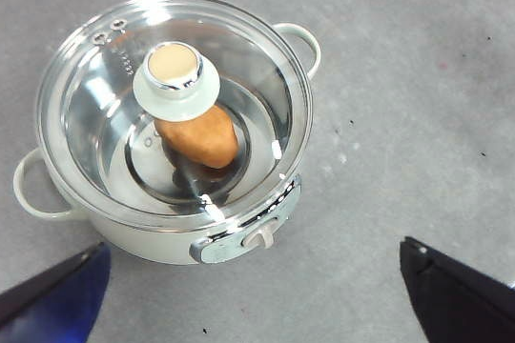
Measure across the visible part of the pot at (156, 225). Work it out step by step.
Real span ≈ 23.7 cm
Edges: (40, 88), (298, 163)
Span in the image = √((298 − 40)² + (163 − 88)²) = 269 px
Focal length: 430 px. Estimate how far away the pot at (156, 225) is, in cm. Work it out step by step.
Distance = focal length × real span / span in the image = 430 × 23.7 / 269 = 37.9 cm
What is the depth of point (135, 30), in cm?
42.5
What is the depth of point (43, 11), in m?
0.59
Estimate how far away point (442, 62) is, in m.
0.60
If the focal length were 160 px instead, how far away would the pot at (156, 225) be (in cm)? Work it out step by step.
Distance = focal length × real span / span in the image = 160 × 23.7 / 269 = 14.1 cm
